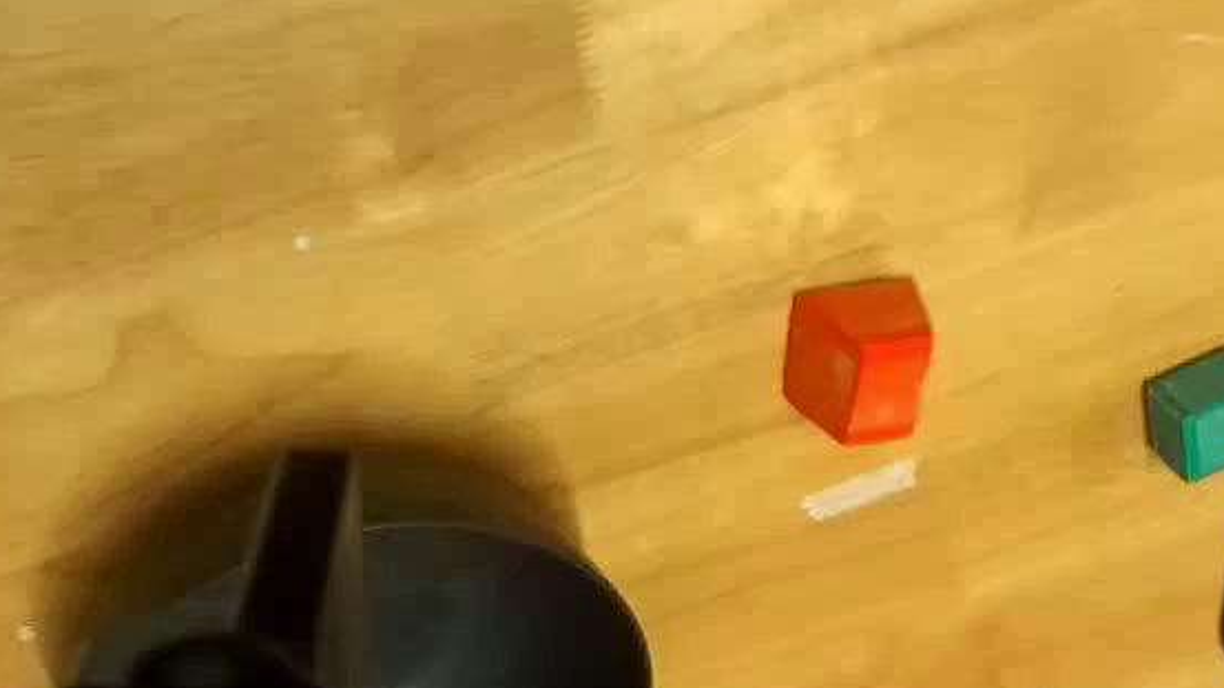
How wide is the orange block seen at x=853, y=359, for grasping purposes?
4.3 cm.

